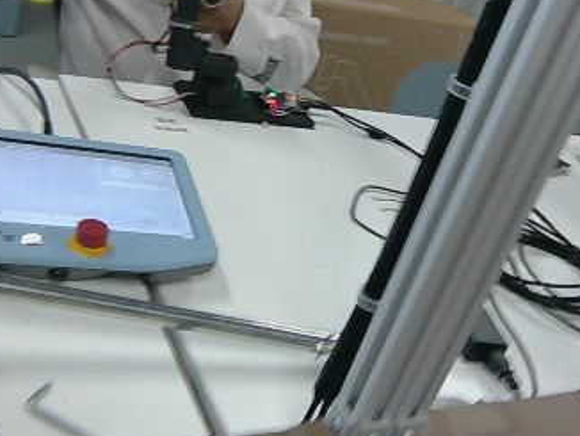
Operator: Which one is deeper in the image, pixel column 447, row 148 or pixel column 497, row 422?
Robot: pixel column 497, row 422
Operator: I want to know how far pixel column 447, row 148 is from pixel column 515, row 173. Answer in cm. Leave out the unit.
Robot: 4.3
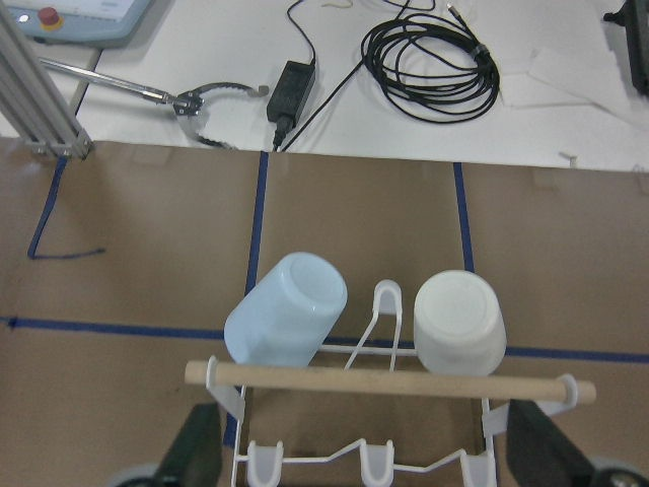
Operator: Which one is deeper in the image, pixel column 321, row 124 or pixel column 507, row 222?
Robot: pixel column 321, row 124
Operator: I want to know how far pixel column 507, row 222 is from pixel column 467, row 258. Answer in cm. Leave out the unit.
Robot: 6.5
